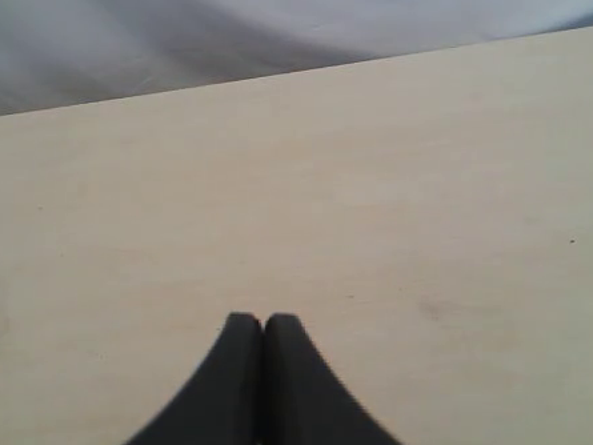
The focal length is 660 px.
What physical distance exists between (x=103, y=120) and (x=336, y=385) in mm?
577

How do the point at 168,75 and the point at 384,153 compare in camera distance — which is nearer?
the point at 384,153

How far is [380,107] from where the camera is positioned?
58.4 cm

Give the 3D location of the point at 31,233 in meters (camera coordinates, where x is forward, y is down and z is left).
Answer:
(0.479, 0.009, 0.198)

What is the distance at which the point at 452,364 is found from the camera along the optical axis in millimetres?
349

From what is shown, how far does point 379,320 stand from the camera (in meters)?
0.377

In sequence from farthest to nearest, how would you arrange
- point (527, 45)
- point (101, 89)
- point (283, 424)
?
1. point (101, 89)
2. point (527, 45)
3. point (283, 424)

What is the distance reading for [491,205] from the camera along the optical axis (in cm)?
45.5

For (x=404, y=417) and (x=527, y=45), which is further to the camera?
(x=527, y=45)

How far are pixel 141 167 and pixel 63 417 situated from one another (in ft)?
0.825

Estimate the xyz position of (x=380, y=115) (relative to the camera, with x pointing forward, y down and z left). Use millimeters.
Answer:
(573, -93, -72)

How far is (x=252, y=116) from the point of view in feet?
1.952

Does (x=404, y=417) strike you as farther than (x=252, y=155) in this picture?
No

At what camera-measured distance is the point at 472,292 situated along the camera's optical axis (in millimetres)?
390

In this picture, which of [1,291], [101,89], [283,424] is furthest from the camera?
[101,89]

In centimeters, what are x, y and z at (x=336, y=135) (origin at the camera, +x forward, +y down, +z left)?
(55.3, -7.3, -3.3)

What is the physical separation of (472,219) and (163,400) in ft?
0.759

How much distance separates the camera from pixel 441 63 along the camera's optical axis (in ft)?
2.108

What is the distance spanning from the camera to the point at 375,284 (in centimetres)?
40.1

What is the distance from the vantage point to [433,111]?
1.869 ft

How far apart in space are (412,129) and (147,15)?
40.3 centimetres

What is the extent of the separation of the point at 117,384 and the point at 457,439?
17.5cm

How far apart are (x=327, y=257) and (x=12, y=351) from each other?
0.655 ft
